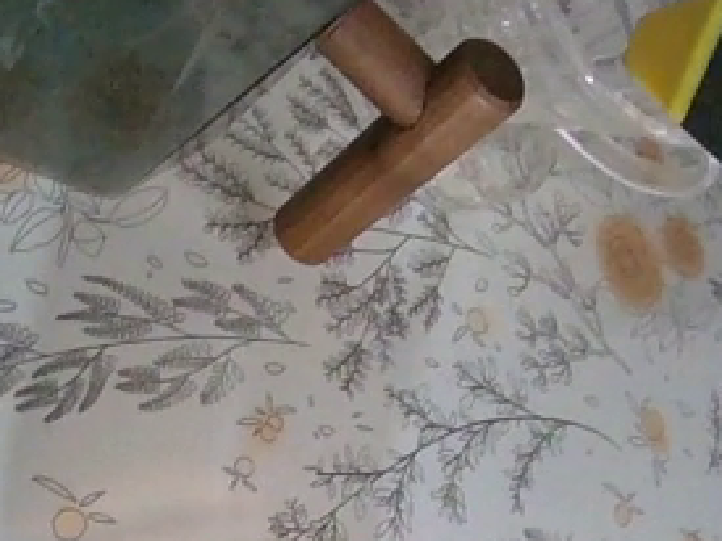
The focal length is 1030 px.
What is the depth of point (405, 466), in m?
0.308
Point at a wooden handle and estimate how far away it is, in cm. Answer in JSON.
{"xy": [389, 161], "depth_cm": 24.2}
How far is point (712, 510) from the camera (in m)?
0.395
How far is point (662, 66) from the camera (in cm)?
26.8
